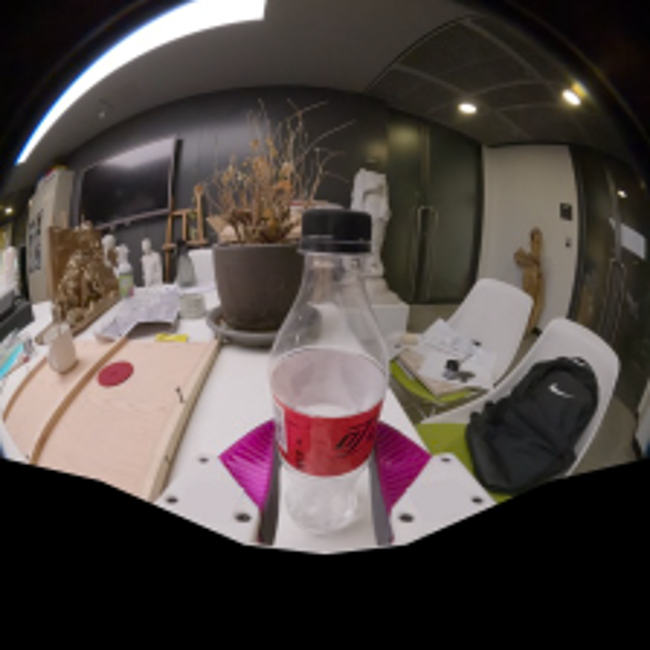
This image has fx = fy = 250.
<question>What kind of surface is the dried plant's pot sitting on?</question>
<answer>A white tabletop</answer>
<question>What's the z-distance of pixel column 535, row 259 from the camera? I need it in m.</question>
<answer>2.083m</answer>
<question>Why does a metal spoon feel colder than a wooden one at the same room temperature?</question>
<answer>Metal conducts heat away from your hand faster than wood does.</answer>
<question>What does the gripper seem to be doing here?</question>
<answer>It seems to be grasping or placing a clear plastic bottle with a red label.</answer>
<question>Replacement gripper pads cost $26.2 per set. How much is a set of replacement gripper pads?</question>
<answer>A set costs $26.2.</answer>
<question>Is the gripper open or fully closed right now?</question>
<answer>Open, around a bottle</answer>
